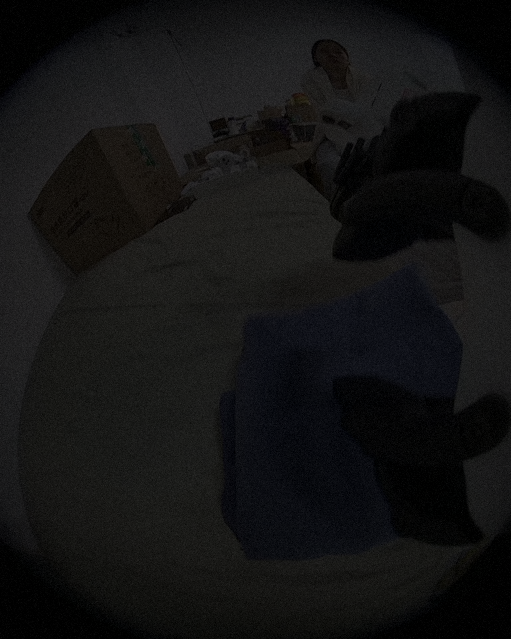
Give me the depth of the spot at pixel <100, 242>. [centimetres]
59.4 cm

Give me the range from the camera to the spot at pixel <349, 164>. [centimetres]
14.1 cm

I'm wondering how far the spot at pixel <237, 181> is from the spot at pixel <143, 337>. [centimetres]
68.3 cm

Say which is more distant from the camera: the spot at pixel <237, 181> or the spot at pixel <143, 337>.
the spot at pixel <237, 181>

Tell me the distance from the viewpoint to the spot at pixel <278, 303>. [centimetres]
22.6 cm

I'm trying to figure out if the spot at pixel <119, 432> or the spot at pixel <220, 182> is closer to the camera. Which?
the spot at pixel <119, 432>

